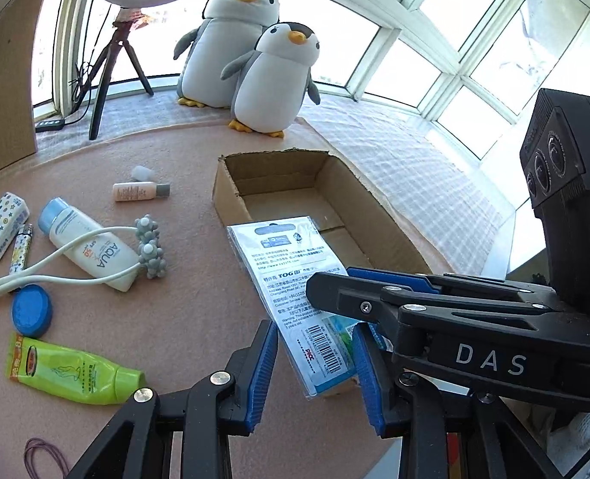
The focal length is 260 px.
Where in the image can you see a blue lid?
(31,310)

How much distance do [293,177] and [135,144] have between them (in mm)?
251

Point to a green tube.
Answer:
[73,375]

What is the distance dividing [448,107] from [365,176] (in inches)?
50.44

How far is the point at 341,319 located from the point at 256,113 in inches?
15.32

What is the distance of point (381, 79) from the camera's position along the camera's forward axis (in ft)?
3.123

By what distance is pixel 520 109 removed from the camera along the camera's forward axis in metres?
0.911

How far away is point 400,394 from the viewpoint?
0.066 meters

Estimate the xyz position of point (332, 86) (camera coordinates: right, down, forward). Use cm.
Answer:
(12.1, -54.6, 82.3)

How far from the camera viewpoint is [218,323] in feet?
0.732

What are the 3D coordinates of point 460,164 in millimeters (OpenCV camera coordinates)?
(716, -347, 966)

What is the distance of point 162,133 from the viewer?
0.366 meters

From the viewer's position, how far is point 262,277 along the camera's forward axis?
0.457 feet

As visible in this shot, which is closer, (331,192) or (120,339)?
(120,339)

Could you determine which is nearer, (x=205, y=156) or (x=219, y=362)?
(x=219, y=362)

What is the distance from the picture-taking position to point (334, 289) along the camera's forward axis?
0.118 meters

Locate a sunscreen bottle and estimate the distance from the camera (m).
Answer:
(88, 244), 0.192 m

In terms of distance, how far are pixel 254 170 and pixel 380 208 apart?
16.2 centimetres

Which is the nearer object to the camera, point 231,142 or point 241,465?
point 241,465

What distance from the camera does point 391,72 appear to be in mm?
941
